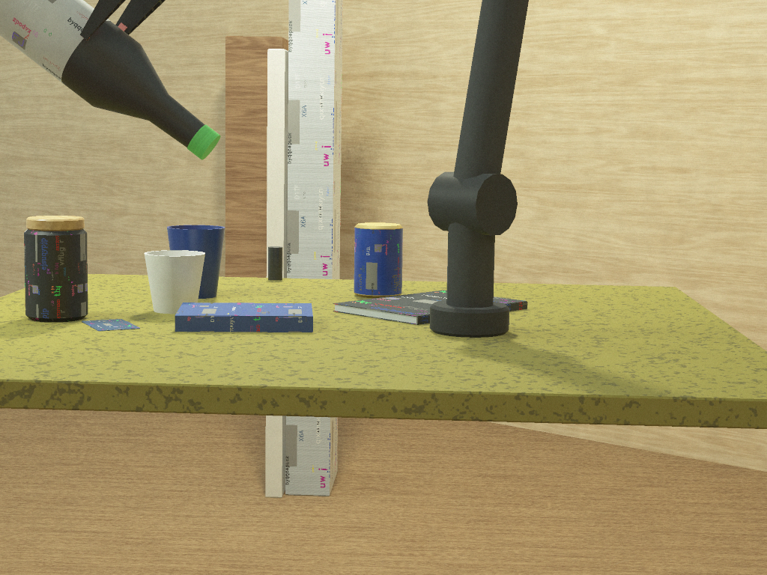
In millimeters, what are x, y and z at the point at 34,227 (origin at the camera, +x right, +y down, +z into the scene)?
(-450, -78, 1662)

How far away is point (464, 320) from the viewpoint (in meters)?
1.603

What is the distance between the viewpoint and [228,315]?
5.315 ft

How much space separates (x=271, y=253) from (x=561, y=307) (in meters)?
0.527

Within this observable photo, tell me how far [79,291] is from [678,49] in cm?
276.9

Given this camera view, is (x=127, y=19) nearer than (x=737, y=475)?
Yes

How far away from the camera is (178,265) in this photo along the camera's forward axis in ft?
5.736

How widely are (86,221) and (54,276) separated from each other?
4.232 meters

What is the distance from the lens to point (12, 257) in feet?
20.134

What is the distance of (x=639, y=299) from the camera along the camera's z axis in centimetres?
200.0

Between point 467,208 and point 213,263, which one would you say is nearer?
point 467,208

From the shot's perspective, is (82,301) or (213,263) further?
(213,263)

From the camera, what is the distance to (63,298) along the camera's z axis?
1669mm

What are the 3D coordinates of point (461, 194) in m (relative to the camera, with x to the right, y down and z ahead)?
(0.097, -0.115, 1.598)

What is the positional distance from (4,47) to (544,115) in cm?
293.0

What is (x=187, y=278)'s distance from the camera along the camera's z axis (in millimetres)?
1759

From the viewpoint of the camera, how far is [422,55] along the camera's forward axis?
459.5 cm

